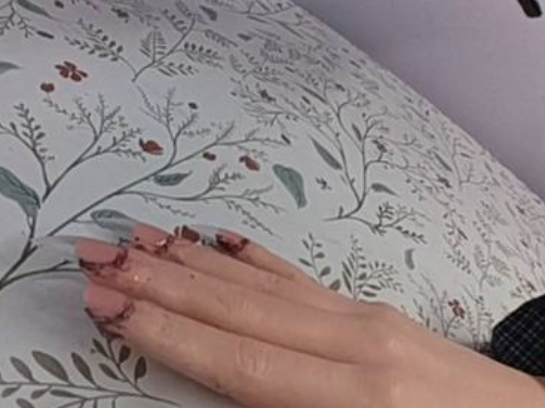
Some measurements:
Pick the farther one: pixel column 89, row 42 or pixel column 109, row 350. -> pixel column 89, row 42
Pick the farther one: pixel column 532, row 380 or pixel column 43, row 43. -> pixel column 43, row 43
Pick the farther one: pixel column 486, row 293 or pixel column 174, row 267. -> pixel column 486, row 293
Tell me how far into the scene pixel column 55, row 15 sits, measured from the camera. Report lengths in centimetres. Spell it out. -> twenty-six centimetres
